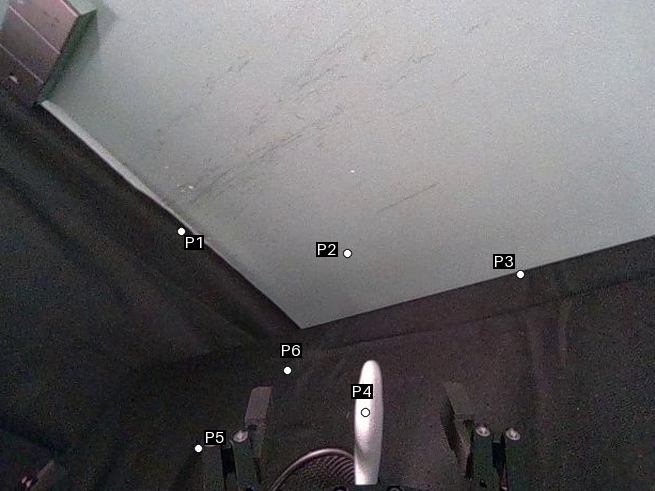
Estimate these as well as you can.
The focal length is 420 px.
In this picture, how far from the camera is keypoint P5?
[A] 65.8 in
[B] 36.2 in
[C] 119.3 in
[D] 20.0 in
[D] 20.0 in

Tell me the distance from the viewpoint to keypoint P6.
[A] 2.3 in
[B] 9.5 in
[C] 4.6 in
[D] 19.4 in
[D] 19.4 in

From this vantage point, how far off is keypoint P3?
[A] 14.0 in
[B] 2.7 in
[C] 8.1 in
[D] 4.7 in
[A] 14.0 in

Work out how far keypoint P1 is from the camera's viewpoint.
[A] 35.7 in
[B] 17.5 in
[A] 35.7 in

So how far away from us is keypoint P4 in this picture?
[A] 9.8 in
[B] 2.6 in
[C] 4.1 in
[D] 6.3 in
[D] 6.3 in

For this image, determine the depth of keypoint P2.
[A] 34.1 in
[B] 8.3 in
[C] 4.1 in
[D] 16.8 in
[A] 34.1 in

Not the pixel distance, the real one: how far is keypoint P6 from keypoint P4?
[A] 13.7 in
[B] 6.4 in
[A] 13.7 in

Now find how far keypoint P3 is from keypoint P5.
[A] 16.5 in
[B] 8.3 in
[A] 16.5 in

